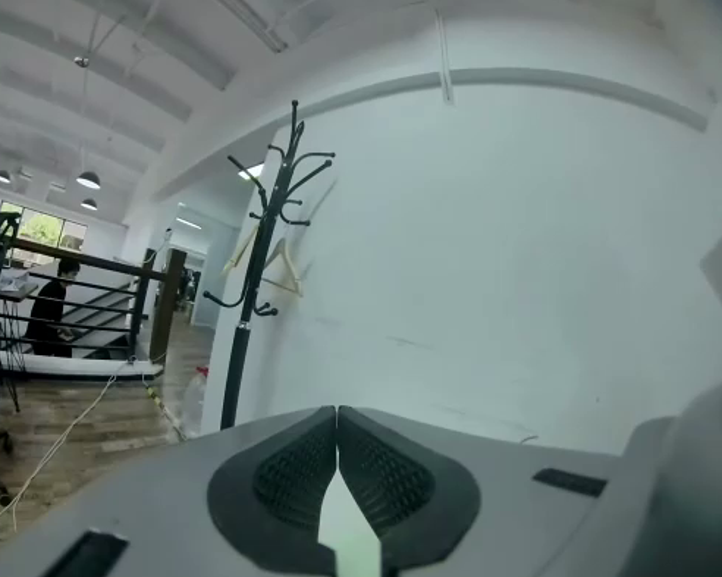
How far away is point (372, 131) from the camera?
0.876 m

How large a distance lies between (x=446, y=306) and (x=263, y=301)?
760 millimetres

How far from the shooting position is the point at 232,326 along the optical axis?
101.0 centimetres

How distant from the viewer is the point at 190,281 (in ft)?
13.720

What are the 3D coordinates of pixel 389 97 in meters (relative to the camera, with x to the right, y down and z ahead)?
(0.158, -0.906, 0.879)

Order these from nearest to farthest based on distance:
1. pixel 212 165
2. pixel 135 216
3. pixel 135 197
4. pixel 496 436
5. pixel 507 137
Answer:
pixel 496 436 < pixel 507 137 < pixel 212 165 < pixel 135 216 < pixel 135 197

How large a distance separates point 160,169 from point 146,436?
4327mm

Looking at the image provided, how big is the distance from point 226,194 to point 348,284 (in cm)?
342.1

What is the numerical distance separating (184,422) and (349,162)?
1879mm

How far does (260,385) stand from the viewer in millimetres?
861

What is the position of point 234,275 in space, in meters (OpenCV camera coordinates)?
(-0.678, -0.075, 1.074)

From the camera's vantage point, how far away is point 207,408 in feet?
3.289

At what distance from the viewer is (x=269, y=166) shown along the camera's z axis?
114.2 cm

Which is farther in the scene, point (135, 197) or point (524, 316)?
point (135, 197)

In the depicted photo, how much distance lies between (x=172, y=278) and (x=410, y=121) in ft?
7.690

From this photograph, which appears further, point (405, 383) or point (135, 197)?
point (135, 197)

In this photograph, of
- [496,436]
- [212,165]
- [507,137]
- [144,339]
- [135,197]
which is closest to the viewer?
[496,436]

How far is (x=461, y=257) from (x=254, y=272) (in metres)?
0.636

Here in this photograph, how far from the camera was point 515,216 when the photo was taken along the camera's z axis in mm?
589

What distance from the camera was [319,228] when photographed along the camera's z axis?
0.887 m

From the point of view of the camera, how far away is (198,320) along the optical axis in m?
3.759

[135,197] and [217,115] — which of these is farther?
[135,197]

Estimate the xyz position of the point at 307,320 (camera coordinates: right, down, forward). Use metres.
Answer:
(-0.202, 0.124, 0.821)
